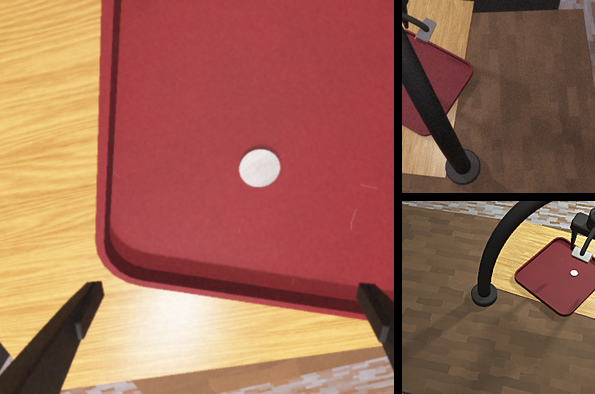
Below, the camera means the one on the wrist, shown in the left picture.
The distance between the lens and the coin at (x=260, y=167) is 8.0 inches.
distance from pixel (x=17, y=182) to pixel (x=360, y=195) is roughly 8.8 inches
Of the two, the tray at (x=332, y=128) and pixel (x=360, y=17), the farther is the tray at (x=332, y=128).
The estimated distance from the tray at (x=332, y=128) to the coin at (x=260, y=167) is 1.9 inches.
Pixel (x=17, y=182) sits 8.9 inches from the camera.
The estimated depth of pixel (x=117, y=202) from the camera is 8.8 inches.
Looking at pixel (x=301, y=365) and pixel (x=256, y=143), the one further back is pixel (x=301, y=365).
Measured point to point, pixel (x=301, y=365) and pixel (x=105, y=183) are 9.7 inches apart.
